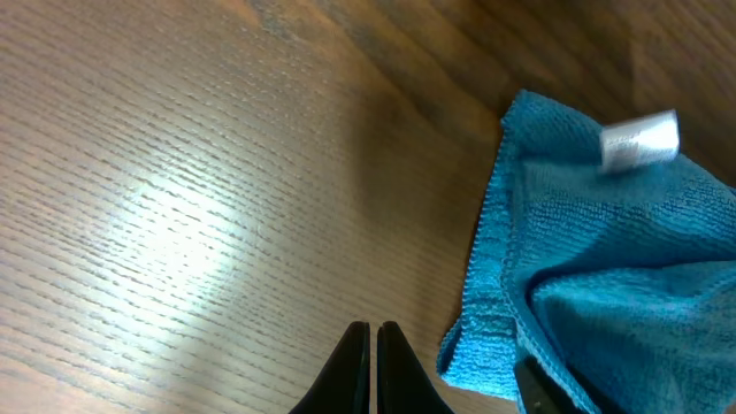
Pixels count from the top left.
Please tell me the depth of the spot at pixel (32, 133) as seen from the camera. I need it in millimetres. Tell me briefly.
Roughly 138mm from the viewpoint.
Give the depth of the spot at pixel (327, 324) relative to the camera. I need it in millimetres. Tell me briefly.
Roughly 176mm from the viewpoint.
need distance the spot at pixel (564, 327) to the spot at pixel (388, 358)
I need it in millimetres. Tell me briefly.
122mm or so.
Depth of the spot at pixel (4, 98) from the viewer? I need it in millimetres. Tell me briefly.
Looks like 134mm.
